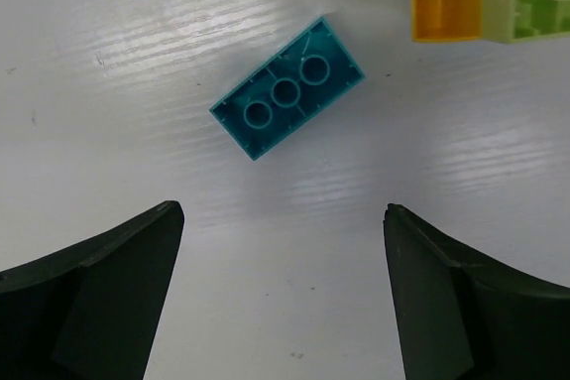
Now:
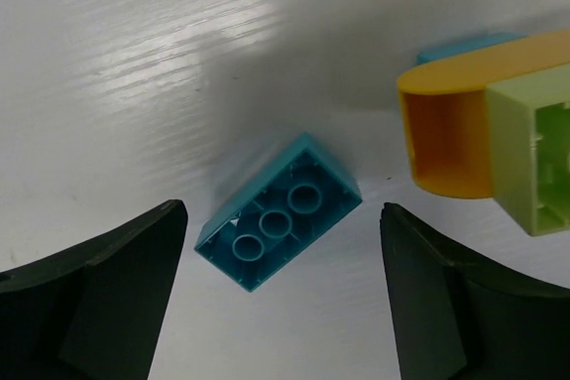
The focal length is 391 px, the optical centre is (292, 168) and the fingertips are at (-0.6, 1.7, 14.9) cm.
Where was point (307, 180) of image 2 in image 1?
[319, 52]
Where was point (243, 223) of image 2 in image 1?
[256, 89]
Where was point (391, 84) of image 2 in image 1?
out of view
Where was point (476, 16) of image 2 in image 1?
out of view
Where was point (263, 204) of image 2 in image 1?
[276, 73]
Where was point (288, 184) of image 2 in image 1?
[302, 54]
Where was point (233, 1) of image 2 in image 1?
out of view
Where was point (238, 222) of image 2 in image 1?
[252, 87]
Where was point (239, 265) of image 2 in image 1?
[247, 131]
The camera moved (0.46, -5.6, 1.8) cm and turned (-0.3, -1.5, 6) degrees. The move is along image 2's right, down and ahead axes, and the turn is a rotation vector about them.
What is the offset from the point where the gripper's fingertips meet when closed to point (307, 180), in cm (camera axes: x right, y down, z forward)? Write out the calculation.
Same point in image 1: (319, 52)
Lens distortion: small
Without the rotation = (319, 52) rotated by (0.3, 1.5, -6) degrees = (317, 47)
Shift in y = 47 - 180 = -133 px
Pixels from centre = 47 - 168 = -121 px
Depth = (focal length * move down - pixels from centre * move ahead) / shift = (391 * (-5.6) - (-121) * 1.8) / (-133) = (-2189.6 - (-217.8)) / (-133) = -1971.8 / (-133) = 14.8 cm
Right of the camera = (x - centre x) * depth / focal length = (307 - 292) * 14.8 / 391 = 0.6 cm
Down from the camera = (y - centre y) * depth / focal length = (180 - 168) * 14.8 / 391 = 0.5 cm
From the fingertips = (right, down, depth) - fingertips = (0.6, 0.5, 14.8) - (-0.6, 1.7, 14.9) = (1.2, -1.2, -0.1) cm
Between the fingers? maybe
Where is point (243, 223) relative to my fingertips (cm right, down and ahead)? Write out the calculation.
Same point in image 1: (256, 89)
Lens distortion: small
Without the rotation = (256, 89) rotated by (0.3, 1.5, -6) degrees = (258, 91)
Shift in y = 91 - 223 = -132 px
Pixels from centre = 91 - 168 = -77 px
Depth = (focal length * move down - pixels from centre * move ahead) / shift = (391 * (-5.6) - (-77) * 1.8) / (-132) = (-2189.6 - (-138.6)) / (-132) = -2051 / (-132) = 15.5 cm
Right of the camera = (x - centre x) * depth / focal length = (243 - 292) * 15.5 / 391 = -1.9 cm
Down from the camera = (y - centre y) * depth / focal length = (223 - 168) * 15.5 / 391 = 2.2 cm
From the fingertips = (right, down, depth) - fingertips = (-1.9, 2.2, 15.5) - (-0.6, 1.7, 14.9) = (-1.3, 0.5, 0.6) cm
Between the fingers? yes
